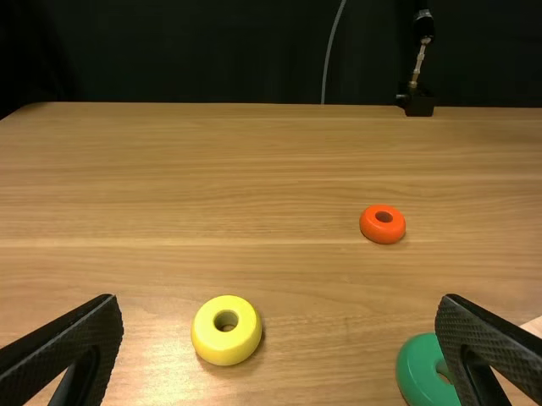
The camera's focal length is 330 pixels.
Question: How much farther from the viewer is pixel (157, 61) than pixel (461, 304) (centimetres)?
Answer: 55.8 centimetres

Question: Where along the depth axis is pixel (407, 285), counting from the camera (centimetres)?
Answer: 27.9 centimetres

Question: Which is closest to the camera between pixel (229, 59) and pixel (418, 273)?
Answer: pixel (418, 273)

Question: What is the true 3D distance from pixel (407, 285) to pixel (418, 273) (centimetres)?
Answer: 1.9 centimetres

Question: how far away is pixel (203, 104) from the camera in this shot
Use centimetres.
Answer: 58.7 centimetres

